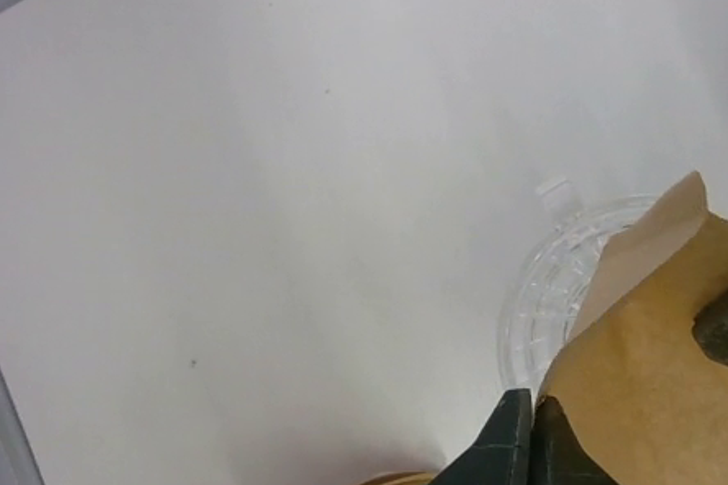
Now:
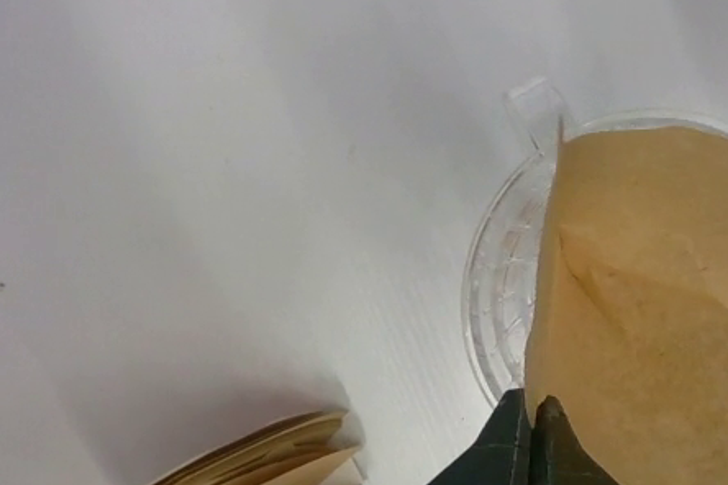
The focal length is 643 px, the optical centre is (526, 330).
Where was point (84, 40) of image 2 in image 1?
[267, 182]
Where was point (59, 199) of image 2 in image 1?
[239, 297]
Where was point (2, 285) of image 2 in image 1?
[194, 363]
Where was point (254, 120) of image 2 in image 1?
[381, 233]
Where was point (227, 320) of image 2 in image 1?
[351, 392]
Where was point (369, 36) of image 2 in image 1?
[469, 165]
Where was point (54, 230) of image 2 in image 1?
[233, 320]
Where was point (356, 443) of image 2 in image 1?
out of view
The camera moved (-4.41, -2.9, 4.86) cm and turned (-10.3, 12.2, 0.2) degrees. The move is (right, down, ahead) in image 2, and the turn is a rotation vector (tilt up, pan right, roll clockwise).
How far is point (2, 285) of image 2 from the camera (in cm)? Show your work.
In image 1: (194, 363)
Lens distortion: too large to triangulate
Depth by eye ≈ 35.8 cm
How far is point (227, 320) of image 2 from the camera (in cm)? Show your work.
In image 1: (351, 392)
Lens distortion: small
Corrected for the turn = (351, 392) rotated by (10.3, -12.2, -0.2) degrees = (192, 277)
Parallax in y = 277 − 320 = -43 px
Pixels from centre = 277 − 330 = -53 px
Depth = (focal length × move down − pixels from centre × move ahead) ÷ parallax = (643 × (-2.9) − (-53) × 4.86) ÷ (-43) = (-1864.7 − (-257.58)) ÷ (-43) = -1607.12 ÷ (-43) = 37.4 cm
